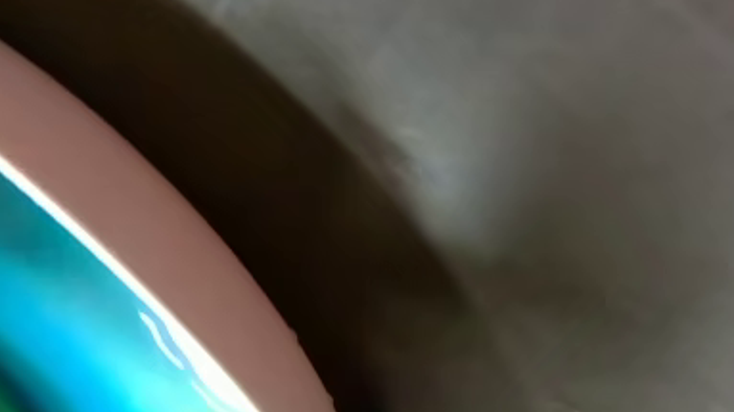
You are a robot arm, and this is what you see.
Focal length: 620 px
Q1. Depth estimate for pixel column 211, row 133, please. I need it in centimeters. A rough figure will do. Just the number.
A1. 7

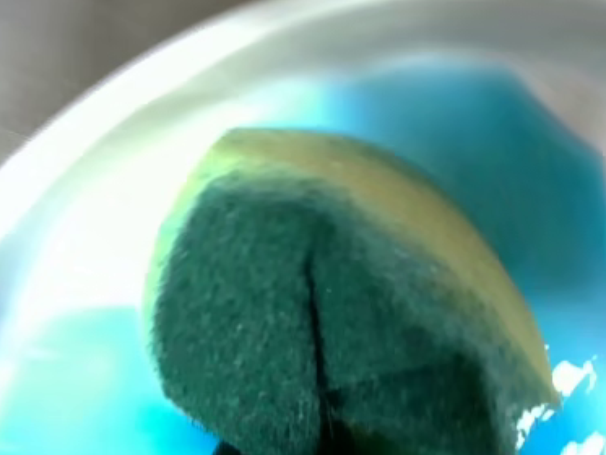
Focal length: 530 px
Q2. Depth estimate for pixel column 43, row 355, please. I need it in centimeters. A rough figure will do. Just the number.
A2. 9

